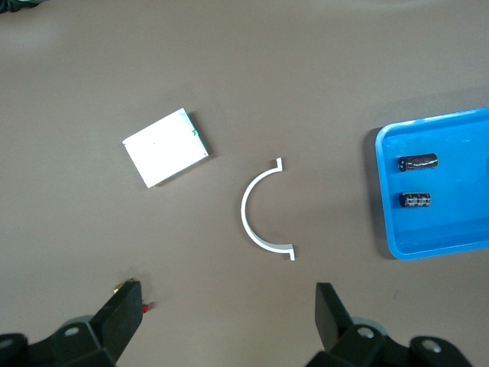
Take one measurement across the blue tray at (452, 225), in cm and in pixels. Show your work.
Physical span ~ 26.1 cm
Edge pixels: (430, 117), (448, 253)
Span in the image = sqrt((448 - 430)**2 + (253 - 117)**2) = 137 px
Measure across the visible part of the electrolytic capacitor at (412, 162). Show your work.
Physical span ~ 7.0 cm
Edge pixels: (398, 164), (437, 159)
Span in the image = sqrt((437 - 398)**2 + (164 - 159)**2) = 39 px
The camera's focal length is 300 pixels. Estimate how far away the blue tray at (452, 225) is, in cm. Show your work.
Depth = focal length * physical span / span in the image = 300 * 26.1 / 137 = 57.2 cm
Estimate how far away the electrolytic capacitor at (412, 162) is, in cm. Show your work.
Depth = focal length * physical span / span in the image = 300 * 7.0 / 39 = 53.8 cm
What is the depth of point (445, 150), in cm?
57.6
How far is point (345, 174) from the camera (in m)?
0.58
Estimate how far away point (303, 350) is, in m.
0.62
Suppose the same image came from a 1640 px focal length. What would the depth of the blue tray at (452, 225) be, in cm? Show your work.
Depth = focal length * physical span / span in the image = 1640 * 26.1 / 137 = 312.4 cm
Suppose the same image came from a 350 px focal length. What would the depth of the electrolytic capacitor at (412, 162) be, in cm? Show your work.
Depth = focal length * physical span / span in the image = 350 * 7.0 / 39 = 62.8 cm
